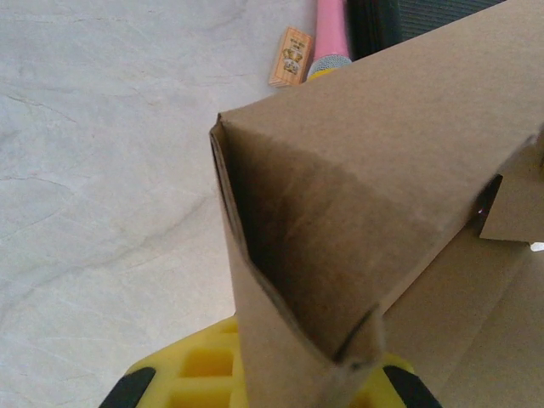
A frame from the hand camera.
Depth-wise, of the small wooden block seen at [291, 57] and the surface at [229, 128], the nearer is the surface at [229, 128].
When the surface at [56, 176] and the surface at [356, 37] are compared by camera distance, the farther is the surface at [356, 37].
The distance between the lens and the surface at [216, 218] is 0.30 metres.
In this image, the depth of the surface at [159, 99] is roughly 0.29 metres.
